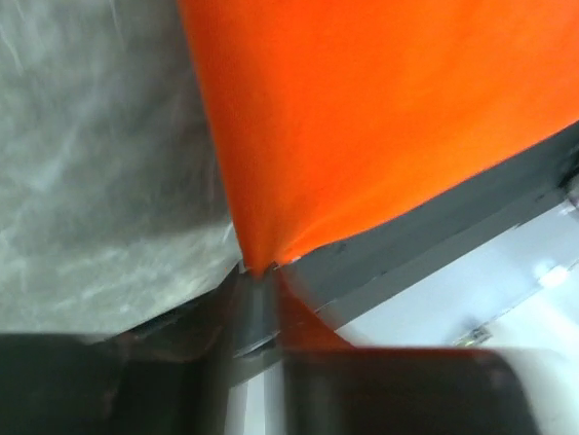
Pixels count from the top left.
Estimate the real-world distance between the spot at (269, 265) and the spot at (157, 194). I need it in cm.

About 4.5 cm.

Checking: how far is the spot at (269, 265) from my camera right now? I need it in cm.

About 13.9 cm.

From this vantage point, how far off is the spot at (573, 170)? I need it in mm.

About 331 mm.

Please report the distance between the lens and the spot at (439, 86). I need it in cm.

About 15.6 cm.

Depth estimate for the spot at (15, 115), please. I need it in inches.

About 3.7 in.

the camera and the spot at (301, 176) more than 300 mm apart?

No.

